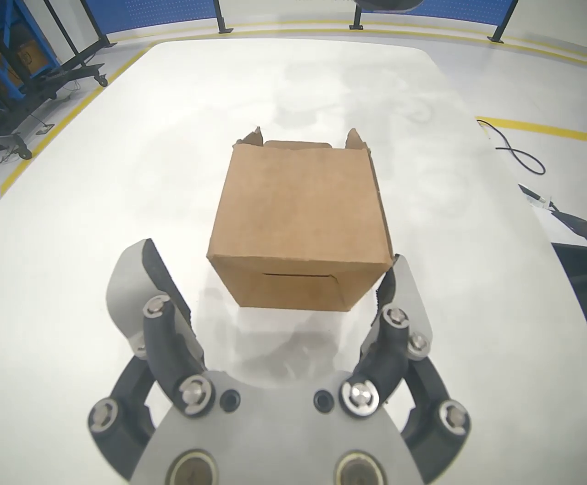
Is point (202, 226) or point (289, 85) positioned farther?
point (289, 85)

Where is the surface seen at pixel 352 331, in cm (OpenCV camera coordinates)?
(5.1, 6.0, 15.4)

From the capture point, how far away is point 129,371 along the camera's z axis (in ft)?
0.24

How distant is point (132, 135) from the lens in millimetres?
285

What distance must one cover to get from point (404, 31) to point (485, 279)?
3212mm

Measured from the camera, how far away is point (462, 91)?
145.0 centimetres

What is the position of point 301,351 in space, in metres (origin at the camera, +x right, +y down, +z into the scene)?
(0.015, 0.071, 0.149)

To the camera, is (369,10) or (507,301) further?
(369,10)

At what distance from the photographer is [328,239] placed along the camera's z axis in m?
0.10

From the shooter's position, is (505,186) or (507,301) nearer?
(507,301)

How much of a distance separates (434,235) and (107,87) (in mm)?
549

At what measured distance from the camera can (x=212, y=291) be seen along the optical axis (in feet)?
0.57

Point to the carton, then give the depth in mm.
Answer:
(299, 215), 112 mm

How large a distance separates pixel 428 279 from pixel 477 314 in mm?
42

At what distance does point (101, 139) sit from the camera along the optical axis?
28.2 cm

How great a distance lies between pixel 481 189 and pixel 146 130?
41.4 centimetres

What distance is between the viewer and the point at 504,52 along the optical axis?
1863 millimetres

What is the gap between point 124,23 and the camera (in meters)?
2.28
